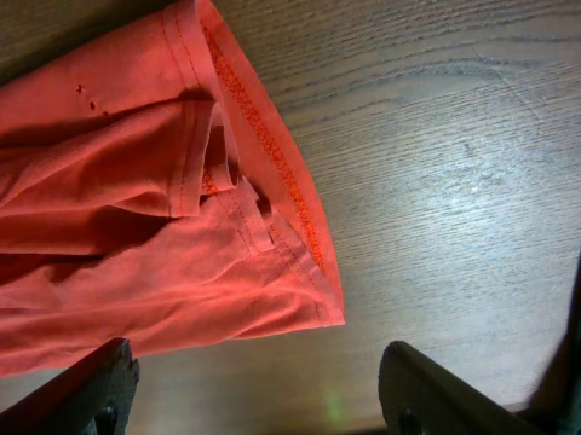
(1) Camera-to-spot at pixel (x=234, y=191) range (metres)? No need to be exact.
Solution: ~0.19m
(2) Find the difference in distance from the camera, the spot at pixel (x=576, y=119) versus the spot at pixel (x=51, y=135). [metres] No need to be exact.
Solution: ~0.03m
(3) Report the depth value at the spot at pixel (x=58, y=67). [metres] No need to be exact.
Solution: ~0.16m
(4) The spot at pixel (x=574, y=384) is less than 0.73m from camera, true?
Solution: Yes
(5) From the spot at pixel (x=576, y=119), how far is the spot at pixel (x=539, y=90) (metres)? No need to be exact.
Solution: ~0.03m
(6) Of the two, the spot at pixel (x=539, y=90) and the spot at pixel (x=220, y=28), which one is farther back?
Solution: The spot at pixel (x=539, y=90)
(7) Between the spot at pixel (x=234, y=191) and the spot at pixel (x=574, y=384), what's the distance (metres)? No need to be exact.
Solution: ~0.31m
